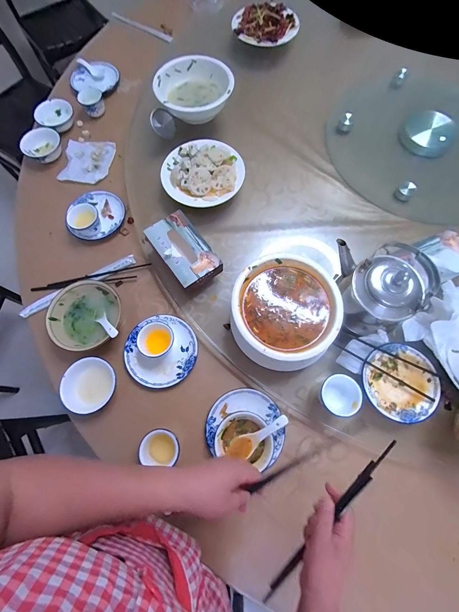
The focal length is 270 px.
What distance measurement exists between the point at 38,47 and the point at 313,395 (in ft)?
7.520

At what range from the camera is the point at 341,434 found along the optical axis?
22.40 inches

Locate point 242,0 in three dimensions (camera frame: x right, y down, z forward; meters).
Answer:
(0.050, -1.136, 1.006)

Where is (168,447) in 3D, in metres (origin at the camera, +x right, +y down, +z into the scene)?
(-0.122, 0.283, 0.541)

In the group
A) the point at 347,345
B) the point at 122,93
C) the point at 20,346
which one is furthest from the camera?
the point at 20,346

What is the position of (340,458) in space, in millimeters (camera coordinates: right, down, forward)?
(231, 318, 565)

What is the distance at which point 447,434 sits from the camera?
0.555 m

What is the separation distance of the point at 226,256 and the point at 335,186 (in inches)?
14.76

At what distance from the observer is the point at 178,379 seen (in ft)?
1.944

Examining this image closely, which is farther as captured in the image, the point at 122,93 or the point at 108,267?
the point at 122,93

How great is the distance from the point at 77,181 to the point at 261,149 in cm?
55.0

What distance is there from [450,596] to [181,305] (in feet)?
2.493

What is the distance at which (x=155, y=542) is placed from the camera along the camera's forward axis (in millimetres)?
392

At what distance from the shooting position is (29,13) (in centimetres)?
149.6

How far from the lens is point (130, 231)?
0.732 meters

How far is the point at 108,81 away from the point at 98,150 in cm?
30.6

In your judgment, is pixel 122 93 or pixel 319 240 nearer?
pixel 319 240

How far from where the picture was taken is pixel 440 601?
0.492 metres

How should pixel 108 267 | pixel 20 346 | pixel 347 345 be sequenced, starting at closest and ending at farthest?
pixel 347 345
pixel 108 267
pixel 20 346

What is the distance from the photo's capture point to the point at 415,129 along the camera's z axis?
2.705ft

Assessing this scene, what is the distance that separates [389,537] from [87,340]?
2.505 ft

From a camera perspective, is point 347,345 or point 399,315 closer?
point 399,315

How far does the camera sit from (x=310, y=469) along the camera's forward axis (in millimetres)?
552
